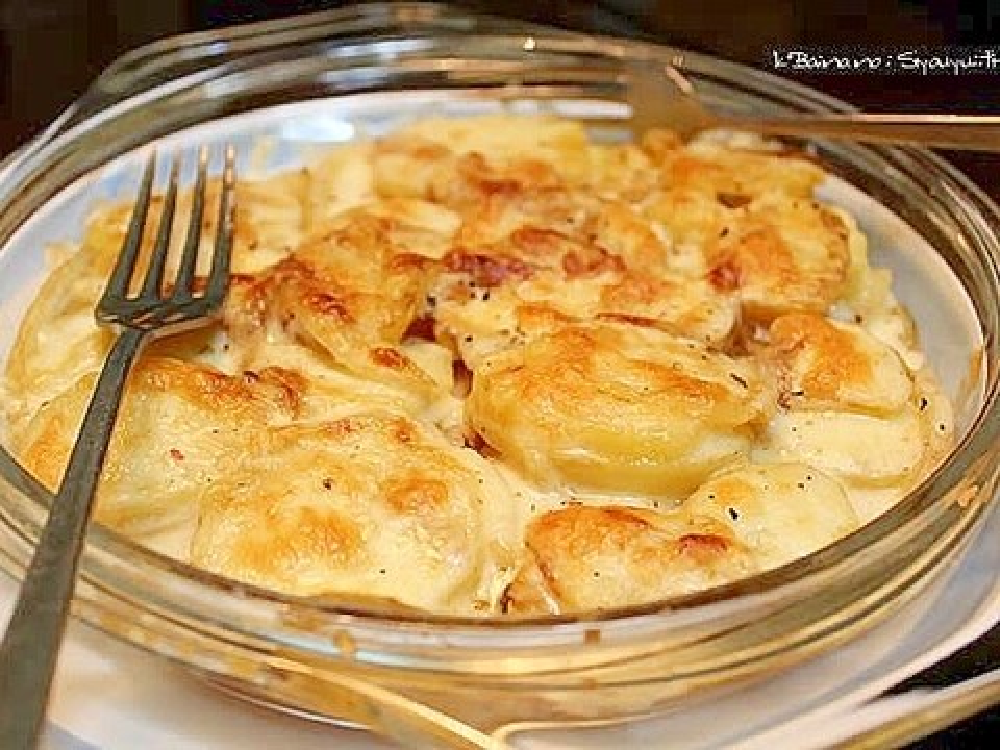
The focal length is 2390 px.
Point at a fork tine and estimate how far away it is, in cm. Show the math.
Pixel: (223, 232)
Opposite edges: (215, 303), (232, 146)
Size in the image = sqrt((232 - 215)^2 + (303 - 146)^2) = 158 px
Actual size: about 3.8 cm
Distance = focal length * actual size / size in the image = 2390 * 3.8 / 158 = 57.5 cm
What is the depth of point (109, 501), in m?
0.509
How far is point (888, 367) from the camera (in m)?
0.558
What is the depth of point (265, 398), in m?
0.537
